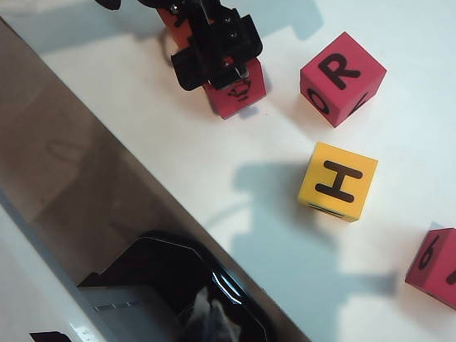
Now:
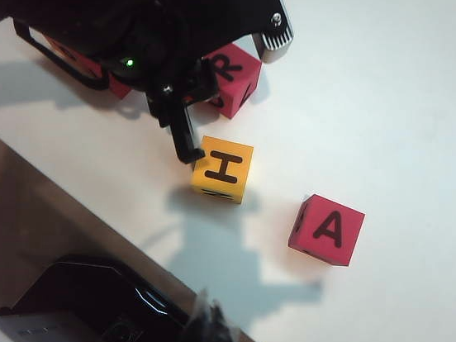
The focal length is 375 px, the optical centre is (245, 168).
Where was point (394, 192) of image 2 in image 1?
out of view
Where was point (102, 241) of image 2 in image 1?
[185, 222]
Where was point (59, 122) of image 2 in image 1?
[161, 112]
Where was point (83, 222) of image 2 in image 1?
[170, 201]
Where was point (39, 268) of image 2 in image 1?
[127, 240]
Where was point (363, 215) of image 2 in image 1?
out of view
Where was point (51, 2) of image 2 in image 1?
moved
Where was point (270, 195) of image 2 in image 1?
[387, 217]
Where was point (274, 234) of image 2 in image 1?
[388, 264]
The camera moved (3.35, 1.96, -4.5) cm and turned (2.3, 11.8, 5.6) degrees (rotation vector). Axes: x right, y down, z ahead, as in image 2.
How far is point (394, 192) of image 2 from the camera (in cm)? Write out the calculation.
In image 1: out of view, so can't triangulate
Depth by eye ≈ 40.6 cm
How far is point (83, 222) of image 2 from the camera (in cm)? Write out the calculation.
In image 1: (170, 201)
Lens distortion: small
Corrected for the turn = (170, 201) rotated by (-2.3, -11.8, -5.6) degrees = (89, 231)
Disparity in y = 231 - 222 = 9 px, too small to triangulate
Depth by eye ≈ 115.1 cm
